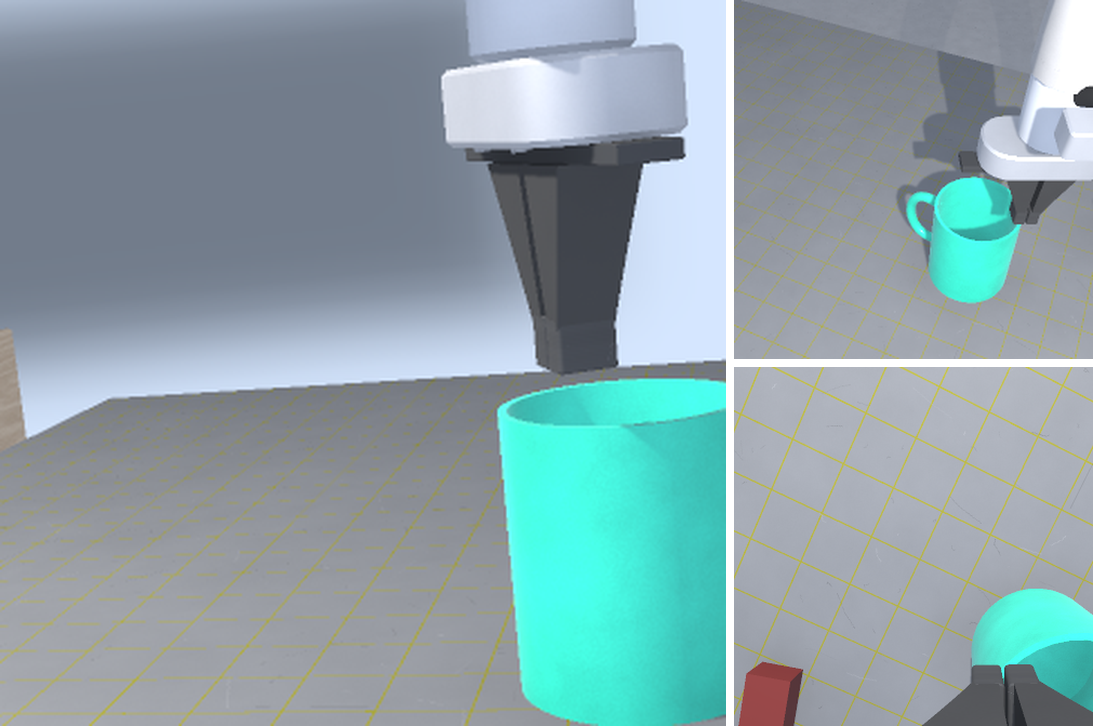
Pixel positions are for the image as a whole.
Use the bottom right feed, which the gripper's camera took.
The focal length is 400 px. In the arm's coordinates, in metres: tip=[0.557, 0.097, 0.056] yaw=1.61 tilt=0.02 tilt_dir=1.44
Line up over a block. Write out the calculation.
Block: at (768, 711)
Going straight down, the gripper lands at: (984, 610)
Gap right in the picture ≈ -0.135 m
Gap up in the picture ≈ -0.056 m
Picture right, in the arm's axes = (cos(yaw), sin(yaw)) = (cos(1.61), sin(1.61)) = (-0.039, 0.999)
Picture up, in the arm's axes = (-sin(yaw), cos(yaw)) = (-0.999, -0.039)
Move = gap right · picture right + gap up · picture up = -0.135 · (-0.039, 0.999) + (-0.056) · (-0.999, -0.039) = (0.061, -0.133) m
New position = tip + move = (0.557, 0.097) + (0.061, -0.133) = (0.618, -0.036) m
Distance to move = √(0.061² + (-0.133)²) = 0.146 m
Already lined up (within 0.02 m)? 0.146 ≥ 0.02, so no
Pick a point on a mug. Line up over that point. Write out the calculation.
Mug: at (1075, 662)
Going straight down, the gripper lands at: (984, 610)
Gap right in the picture ≈ 0.059 m
Gap up in the picture ≈ -0.035 m
Picture right, in the arm's axes = (cos(yaw), sin(yaw)) = (cos(1.61), sin(1.61)) = (-0.039, 0.999)
Picture up, in the arm's axes = (-sin(yaw), cos(yaw)) = (-0.999, -0.039)
Move = gap right · picture right + gap up · picture up = 0.059 · (-0.039, 0.999) + (-0.035) · (-0.999, -0.039) = (0.033, 0.060) m
New position = tip + move = (0.557, 0.097) + (0.033, 0.060) = (0.590, 0.157) m
Distance to move = √(0.033² + 0.060²) = 0.068 m
Already lined up (within 0.02 m)? 0.068 ≥ 0.02, so no
